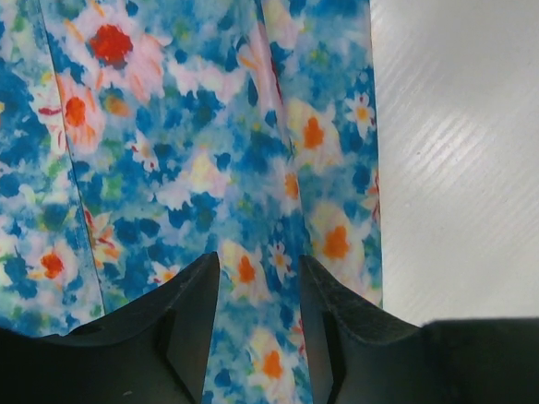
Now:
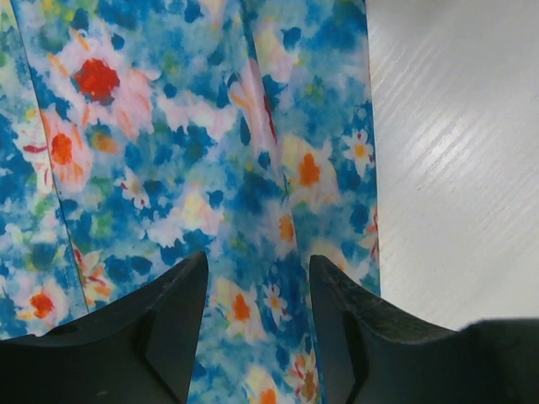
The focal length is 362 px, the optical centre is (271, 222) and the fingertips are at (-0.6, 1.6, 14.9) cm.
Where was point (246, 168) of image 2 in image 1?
[253, 128]
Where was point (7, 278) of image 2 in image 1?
[20, 237]
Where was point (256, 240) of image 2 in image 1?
[261, 199]
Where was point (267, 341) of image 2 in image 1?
[271, 301]
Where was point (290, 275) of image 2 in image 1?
[295, 231]
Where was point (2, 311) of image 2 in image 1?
[13, 270]
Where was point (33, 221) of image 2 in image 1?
[46, 182]
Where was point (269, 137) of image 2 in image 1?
[275, 97]
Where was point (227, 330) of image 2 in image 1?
[232, 293]
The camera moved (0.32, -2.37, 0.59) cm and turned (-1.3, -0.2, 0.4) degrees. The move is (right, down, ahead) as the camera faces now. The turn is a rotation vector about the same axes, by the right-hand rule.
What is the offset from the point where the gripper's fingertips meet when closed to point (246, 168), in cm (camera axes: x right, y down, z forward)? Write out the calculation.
Match in image 1: (253, 128)
Lens distortion: small
With the camera's turn undone = (253, 128) rotated by (1.3, 0.2, -0.4) degrees = (253, 119)
Parallax in y = 119 − 168 = -49 px
Pixels from centre = 119 − 222 = -103 px
Depth = (focal length × move down − pixels from centre × move ahead) / parallax = (362 × (-2.37) − (-103) × 0.59) / (-49) = (-857.94 − (-60.77)) / (-49) = -797.17 / (-49) = 16.3 cm
Right of the camera = (x − centre x) × depth / focal length = (246 − 271) × 16.3 / 362 = -1.1 cm
Down from the camera = (y − centre y) × depth / focal length = (168 − 222) × 16.3 / 362 = -2.4 cm
From the fingertips = (right, down, depth) − fingertips = (-1.1, -2.4, 16.3) − (-0.6, 1.6, 14.9) = (-0.5, -4.0, 1.4) cm
Between the fingers? no
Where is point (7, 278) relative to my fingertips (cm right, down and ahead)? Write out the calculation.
Match in image 1: (20, 237)
Lens distortion: small
With the camera's turn undone = (20, 237) rotated by (1.3, 0.2, -0.4) degrees = (22, 230)
Parallax in y = 230 − 278 = -48 px
Pixels from centre = 230 − 222 = 8 px
Depth = (focal length × move down − pixels from centre × move ahead) / parallax = (362 × (-2.37) − 8 × 0.59) / (-48) = (-857.94 − 4.72) / (-48) = -862.66 / (-48) = 18.0 cm
Right of the camera ≈ -13.3 cm
Down from the camera ≈ 2.8 cm
From the fingertips = (right, down, depth) − fingertips = (-13.3, 2.8, 18.0) − (-0.6, 1.6, 14.9) = (-12.7, 1.2, 3.1) cm
Between the fingers? no
